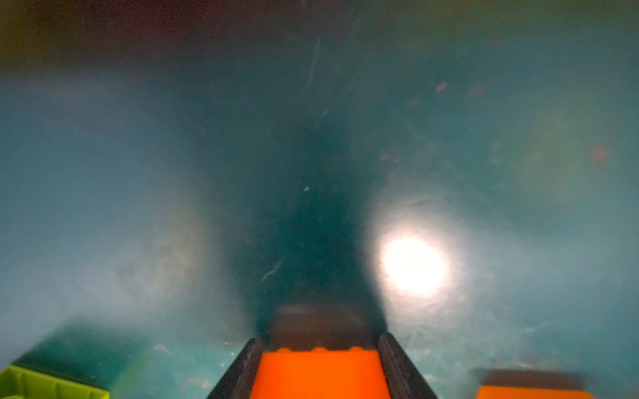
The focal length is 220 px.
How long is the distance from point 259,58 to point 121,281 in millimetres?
95

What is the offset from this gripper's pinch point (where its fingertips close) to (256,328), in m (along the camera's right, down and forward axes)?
(-0.024, -0.006, 0.002)

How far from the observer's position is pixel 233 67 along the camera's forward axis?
65 mm

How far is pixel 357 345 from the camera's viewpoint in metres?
0.097

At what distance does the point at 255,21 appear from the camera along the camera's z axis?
6.1cm

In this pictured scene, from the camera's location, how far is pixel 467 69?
6.3 centimetres

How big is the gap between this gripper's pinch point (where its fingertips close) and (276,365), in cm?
1.8

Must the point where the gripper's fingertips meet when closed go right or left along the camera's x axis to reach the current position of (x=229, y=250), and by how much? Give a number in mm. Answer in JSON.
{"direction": "left", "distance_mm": 32}

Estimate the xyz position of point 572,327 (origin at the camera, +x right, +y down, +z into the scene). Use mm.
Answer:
(104, 41, 90)

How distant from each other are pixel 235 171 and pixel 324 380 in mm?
73

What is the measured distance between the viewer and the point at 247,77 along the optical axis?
66 millimetres

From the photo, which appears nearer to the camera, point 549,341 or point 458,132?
point 458,132

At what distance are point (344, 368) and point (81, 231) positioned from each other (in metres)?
0.108

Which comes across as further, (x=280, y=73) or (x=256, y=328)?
(x=256, y=328)

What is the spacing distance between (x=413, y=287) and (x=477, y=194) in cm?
3.8

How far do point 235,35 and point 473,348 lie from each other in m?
0.138

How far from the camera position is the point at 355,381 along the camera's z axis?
0.077m

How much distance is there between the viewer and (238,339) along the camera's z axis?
9.8 centimetres

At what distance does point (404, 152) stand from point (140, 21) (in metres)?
0.083

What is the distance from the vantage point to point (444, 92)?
6.5cm

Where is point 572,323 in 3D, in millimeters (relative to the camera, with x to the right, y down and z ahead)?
(103, 40, 89)

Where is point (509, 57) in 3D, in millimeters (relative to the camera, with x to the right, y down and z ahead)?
(54, -41, 62)

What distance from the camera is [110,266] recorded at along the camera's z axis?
3.47 inches
